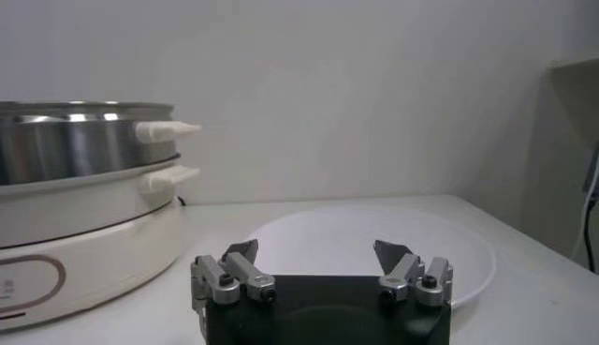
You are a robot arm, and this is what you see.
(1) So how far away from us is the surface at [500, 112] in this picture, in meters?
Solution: 0.679 m
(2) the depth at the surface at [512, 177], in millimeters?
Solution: 708 mm
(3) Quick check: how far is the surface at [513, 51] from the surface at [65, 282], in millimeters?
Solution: 858 mm
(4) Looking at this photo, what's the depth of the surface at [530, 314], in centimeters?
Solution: 29.1 cm
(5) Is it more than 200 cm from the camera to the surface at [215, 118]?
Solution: No
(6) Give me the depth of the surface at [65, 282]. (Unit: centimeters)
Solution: 30.8 cm
